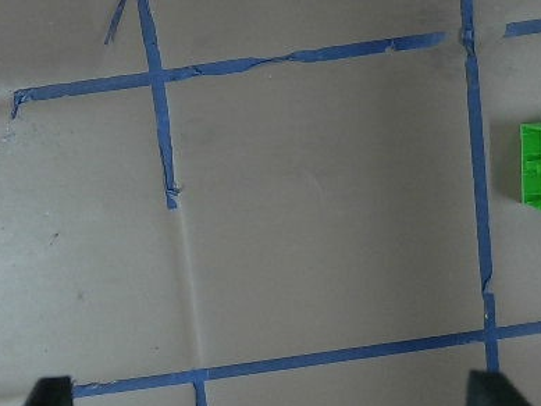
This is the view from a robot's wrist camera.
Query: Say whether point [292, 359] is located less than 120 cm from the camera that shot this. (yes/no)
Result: yes
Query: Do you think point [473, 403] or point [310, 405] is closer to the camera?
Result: point [473, 403]
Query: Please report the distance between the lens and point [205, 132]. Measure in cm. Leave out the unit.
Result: 48.8
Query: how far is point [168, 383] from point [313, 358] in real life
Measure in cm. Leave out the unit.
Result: 11.9
